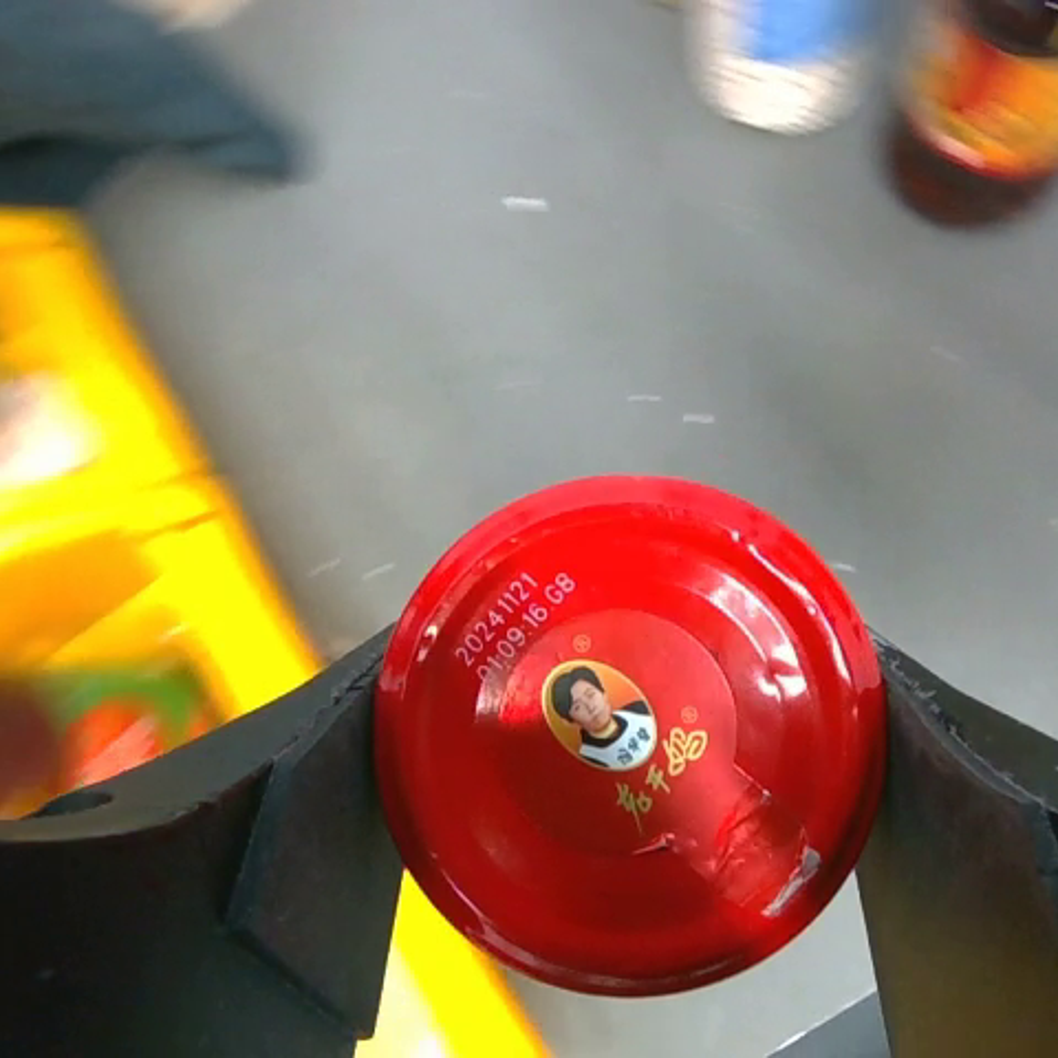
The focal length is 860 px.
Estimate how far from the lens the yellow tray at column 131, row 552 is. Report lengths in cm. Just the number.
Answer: 28.8
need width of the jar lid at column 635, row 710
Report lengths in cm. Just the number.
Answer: 6.4
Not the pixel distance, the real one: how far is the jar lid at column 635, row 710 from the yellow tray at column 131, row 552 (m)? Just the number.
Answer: 0.249
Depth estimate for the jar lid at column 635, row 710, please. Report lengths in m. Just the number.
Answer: 0.105
